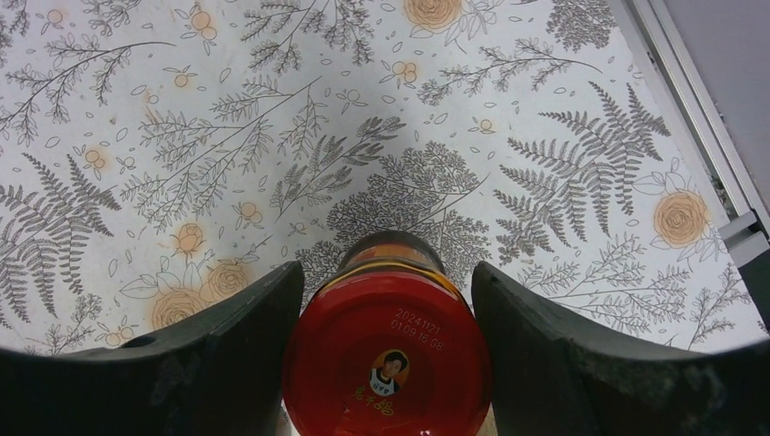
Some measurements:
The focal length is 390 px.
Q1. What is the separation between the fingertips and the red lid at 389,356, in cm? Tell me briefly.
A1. Something like 4.7 centimeters.

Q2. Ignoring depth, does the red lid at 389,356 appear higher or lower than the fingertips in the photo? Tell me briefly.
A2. The red lid at 389,356 is lower in the photo.

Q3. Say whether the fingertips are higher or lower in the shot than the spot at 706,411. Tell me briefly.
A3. In the shot, the fingertips appear higher than the spot at 706,411.

